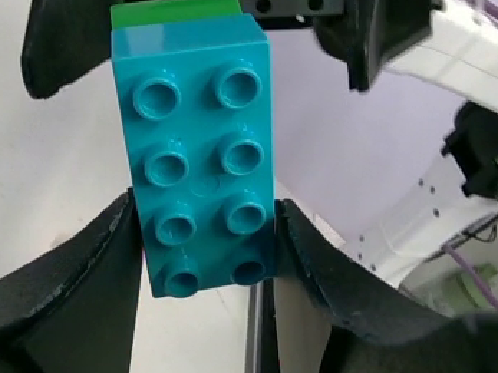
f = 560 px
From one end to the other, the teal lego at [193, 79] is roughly 0.062 metres.
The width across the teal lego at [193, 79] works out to 0.030 metres.
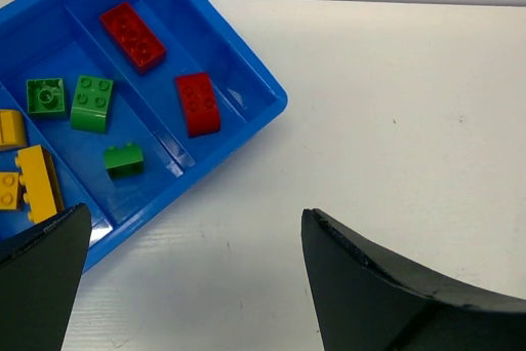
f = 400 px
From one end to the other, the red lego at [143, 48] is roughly 0.069 metres.
